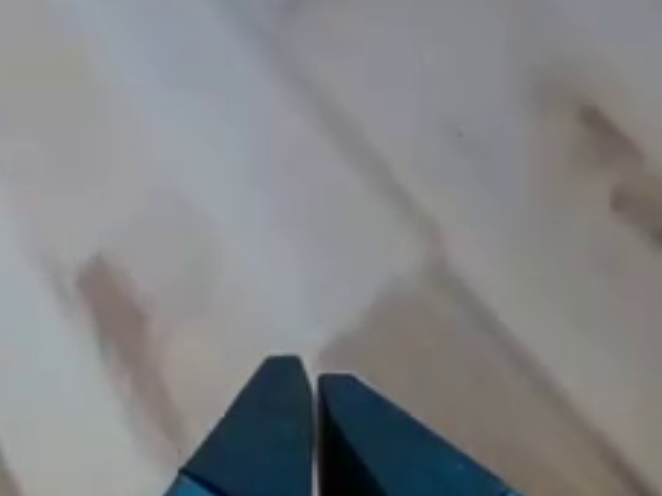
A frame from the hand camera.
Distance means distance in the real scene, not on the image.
**What is the direct line distance between pixel (x=205, y=389) and pixel (x=497, y=412)?**
7.3 centimeters

**From the camera, how far is pixel (x=173, y=231)?**
25.4 centimeters

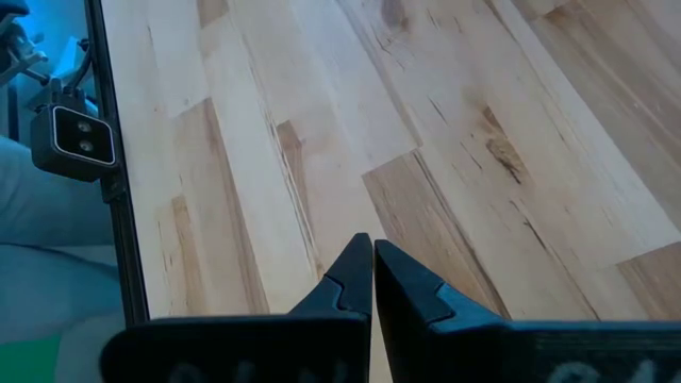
**What is the direct line distance between pixel (x=560, y=27) and pixel (x=526, y=247)?**
13.4 centimeters

**From the camera, how far is pixel (x=143, y=54)?**
32.1 centimeters

